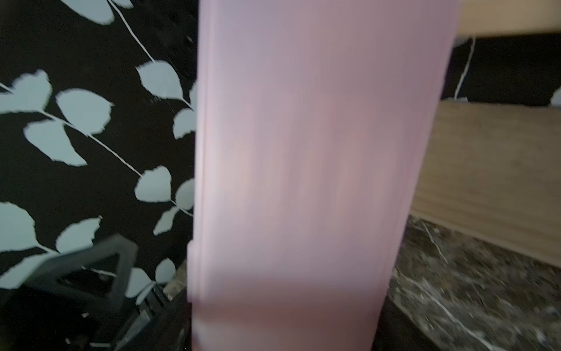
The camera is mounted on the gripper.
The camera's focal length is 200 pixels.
Determine whether the point at (179, 145) is located at a distance greater than 70 cm from the camera. Reply YES or NO.
NO

Going by depth from the camera, is the point at (465, 142) the nearer one relative to the point at (143, 310)? Reply YES or NO.
YES

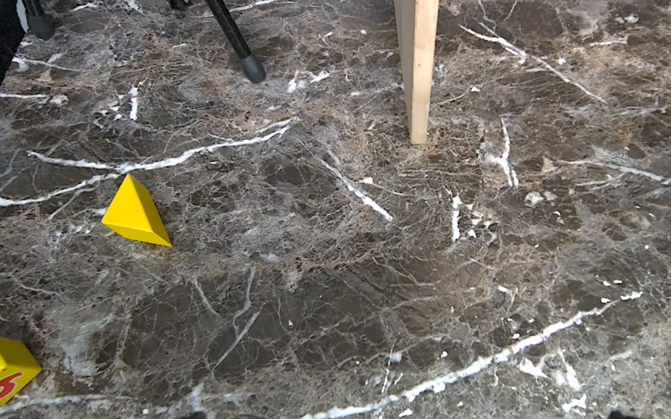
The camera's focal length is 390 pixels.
Determine whether the point at (478, 48) is located at a distance greater than 20 cm from the camera. Reply YES or NO.
YES

Going by depth from the camera, is the point at (460, 222) the nearer one relative to the point at (439, 392)? Reply YES or NO.
NO

